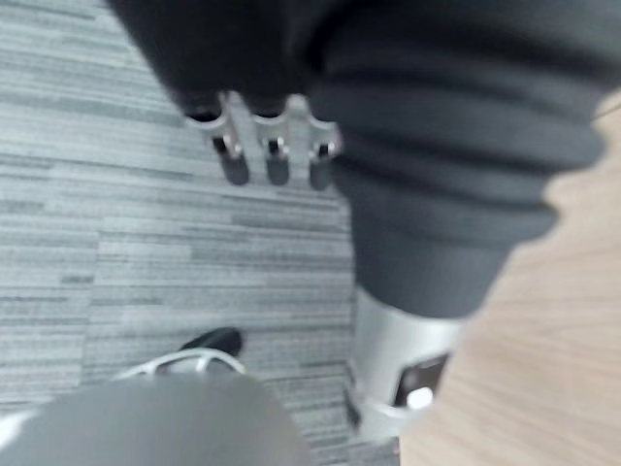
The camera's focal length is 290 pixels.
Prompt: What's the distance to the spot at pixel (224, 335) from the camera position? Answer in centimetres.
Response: 54.8 centimeters

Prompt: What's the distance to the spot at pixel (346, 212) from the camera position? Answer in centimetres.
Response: 71.0 centimeters

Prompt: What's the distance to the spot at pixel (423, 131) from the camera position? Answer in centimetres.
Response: 4.5 centimeters

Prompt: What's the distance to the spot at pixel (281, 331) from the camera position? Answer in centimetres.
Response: 60.6 centimeters

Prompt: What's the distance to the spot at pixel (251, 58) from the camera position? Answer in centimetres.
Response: 6.0 centimeters

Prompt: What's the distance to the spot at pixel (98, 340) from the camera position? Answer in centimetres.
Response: 50.7 centimeters

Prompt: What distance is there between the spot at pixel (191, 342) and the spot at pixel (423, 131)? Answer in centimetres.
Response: 58.4 centimeters

